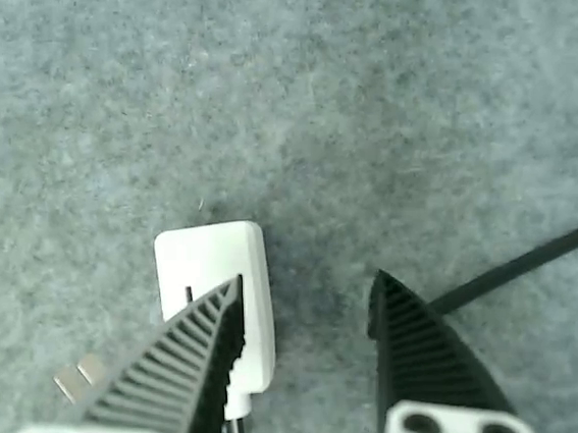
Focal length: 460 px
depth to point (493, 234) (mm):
138
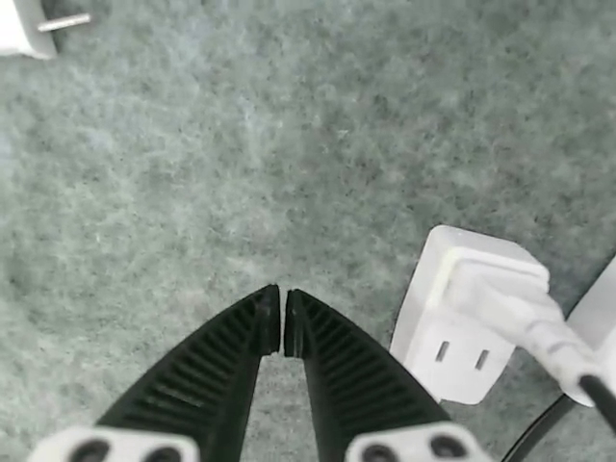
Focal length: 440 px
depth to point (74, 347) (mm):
145
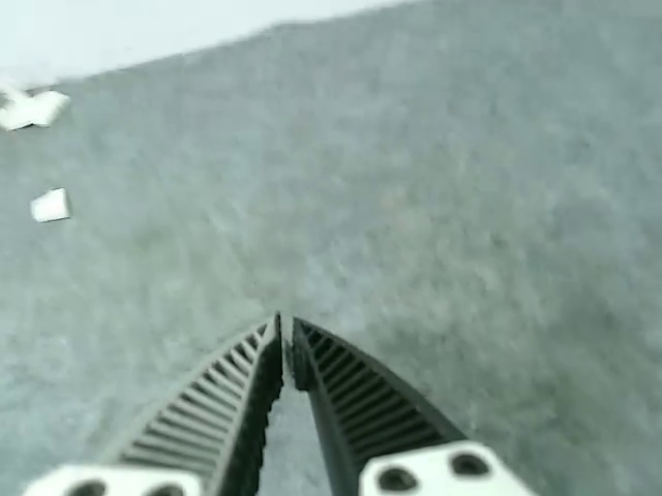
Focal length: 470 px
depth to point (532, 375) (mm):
163
